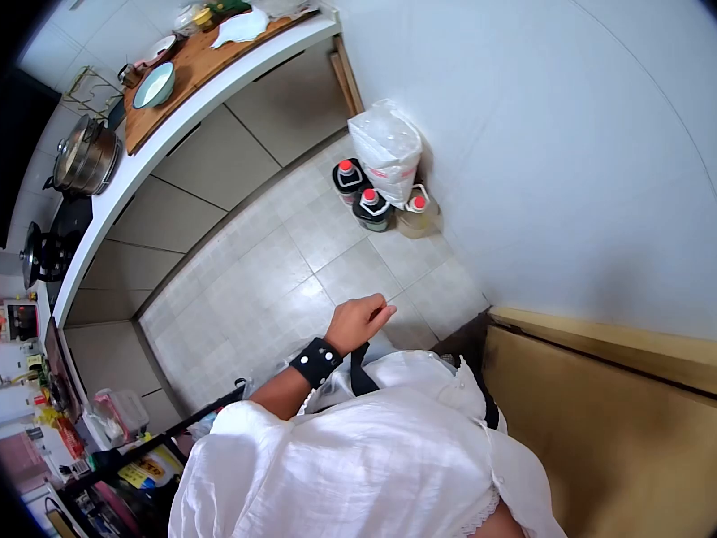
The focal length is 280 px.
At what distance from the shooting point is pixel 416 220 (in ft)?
3.425

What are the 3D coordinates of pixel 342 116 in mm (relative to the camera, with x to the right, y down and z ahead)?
(-99, -817, 1322)

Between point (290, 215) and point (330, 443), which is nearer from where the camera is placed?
point (330, 443)

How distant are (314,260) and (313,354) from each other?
1003 millimetres

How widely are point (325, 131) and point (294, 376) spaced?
1323mm

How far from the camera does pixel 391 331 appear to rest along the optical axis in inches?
50.82

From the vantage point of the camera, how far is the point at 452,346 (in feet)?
3.975

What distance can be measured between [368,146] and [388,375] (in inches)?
27.06

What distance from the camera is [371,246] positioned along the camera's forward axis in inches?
51.22

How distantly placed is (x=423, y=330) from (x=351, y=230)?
0.594 m

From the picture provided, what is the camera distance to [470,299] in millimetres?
1231

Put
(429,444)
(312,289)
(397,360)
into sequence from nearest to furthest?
(429,444)
(397,360)
(312,289)

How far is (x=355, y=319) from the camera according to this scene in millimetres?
389

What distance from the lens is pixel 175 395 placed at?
4.458 ft

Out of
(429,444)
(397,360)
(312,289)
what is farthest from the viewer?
(312,289)

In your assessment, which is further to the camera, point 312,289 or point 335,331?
point 312,289

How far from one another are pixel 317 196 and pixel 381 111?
0.668m

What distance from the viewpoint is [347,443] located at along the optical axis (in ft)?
0.570

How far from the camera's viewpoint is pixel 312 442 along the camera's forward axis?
6.96 inches

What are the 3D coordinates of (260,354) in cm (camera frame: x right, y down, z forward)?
(-52.0, 44.3, 134.0)

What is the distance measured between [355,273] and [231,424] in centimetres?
109.1

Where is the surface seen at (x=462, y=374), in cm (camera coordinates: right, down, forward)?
(13.9, 14.4, 33.6)
